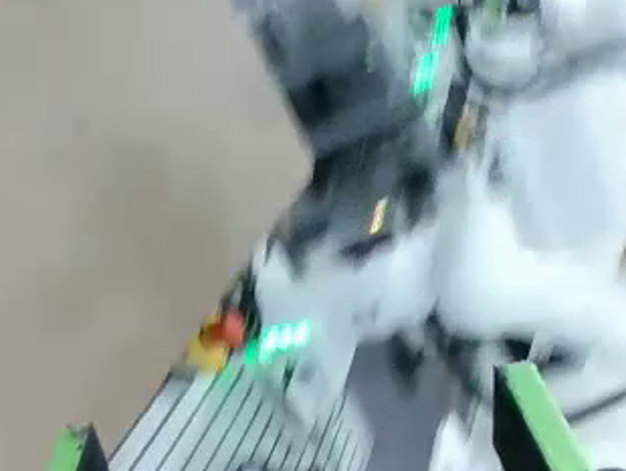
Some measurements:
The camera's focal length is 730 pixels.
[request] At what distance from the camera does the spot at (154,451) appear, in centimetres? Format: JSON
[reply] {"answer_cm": 80.9}
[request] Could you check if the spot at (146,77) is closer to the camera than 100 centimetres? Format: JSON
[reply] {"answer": true}
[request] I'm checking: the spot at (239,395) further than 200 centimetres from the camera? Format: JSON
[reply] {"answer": false}
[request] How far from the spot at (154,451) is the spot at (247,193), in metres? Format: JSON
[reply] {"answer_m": 0.347}
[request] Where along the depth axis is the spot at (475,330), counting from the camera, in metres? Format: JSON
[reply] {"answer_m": 0.905}
